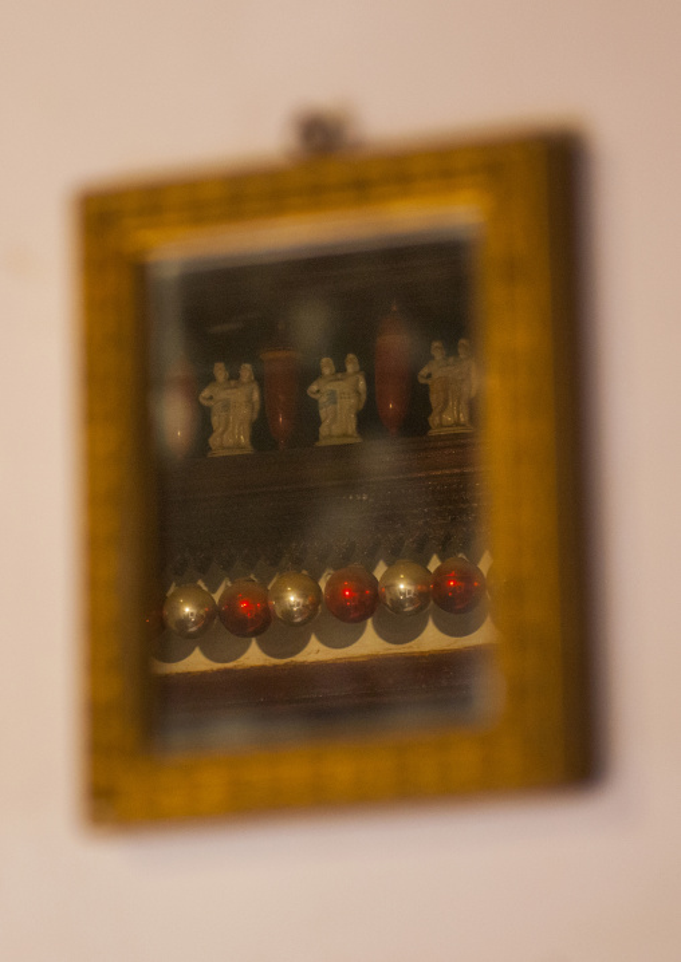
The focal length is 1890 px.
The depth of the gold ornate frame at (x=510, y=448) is 83 centimeters.
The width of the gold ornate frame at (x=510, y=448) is 22 centimeters.
